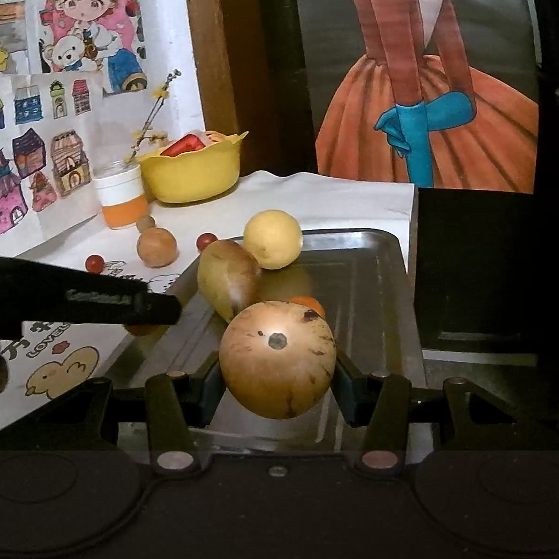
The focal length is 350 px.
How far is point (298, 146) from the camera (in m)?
0.880
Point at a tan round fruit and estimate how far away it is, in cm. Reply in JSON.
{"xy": [278, 359], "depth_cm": 11.5}
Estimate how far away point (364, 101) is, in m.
0.766
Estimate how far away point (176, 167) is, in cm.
52.9
